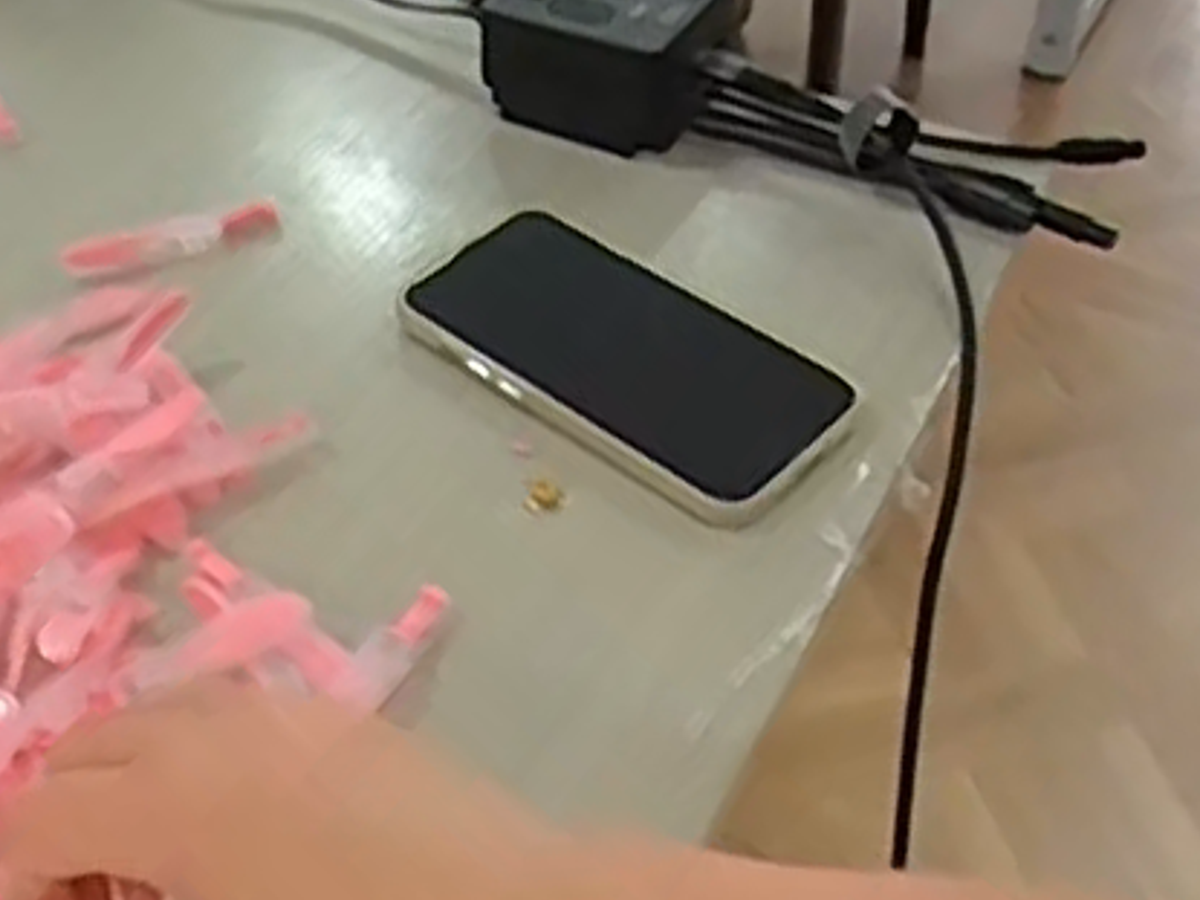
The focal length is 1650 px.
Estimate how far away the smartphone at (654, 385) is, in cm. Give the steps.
Opposite edges: (451, 255), (808, 470)
True size parallel to the image plane ~ 13.5 cm
Size in pixels = sqrt((808 - 451)**2 + (470 - 255)**2) = 417 px
Depth = focal length * true size / size in pixels = 1650 * 13.5 / 417 = 53.4 cm
